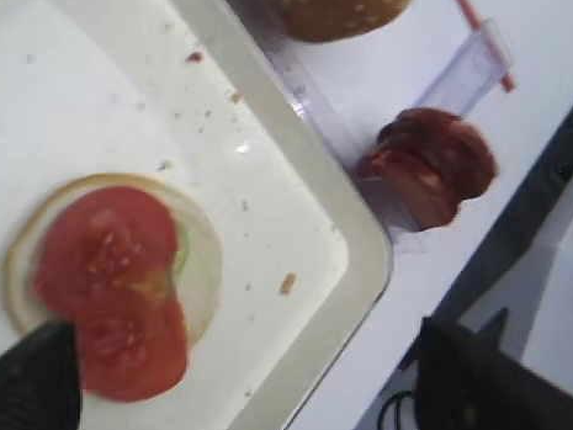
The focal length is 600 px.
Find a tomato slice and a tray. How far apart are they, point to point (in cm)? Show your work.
Tomato slice: pixel (113, 238), depth ≈ 23.9 cm
Tray: pixel (53, 78), depth ≈ 25.4 cm
Difference across the image ≈ 7.3 cm
Depth difference = 25.4 - 23.9 = 1.5 cm
Distance = sqrt(difference across the image^2 + depth difference^2) = sqrt(7.3^2 + 1.5^2) = 7.5 cm
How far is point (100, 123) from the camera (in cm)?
26.5
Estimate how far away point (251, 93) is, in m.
0.30
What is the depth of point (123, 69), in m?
0.27
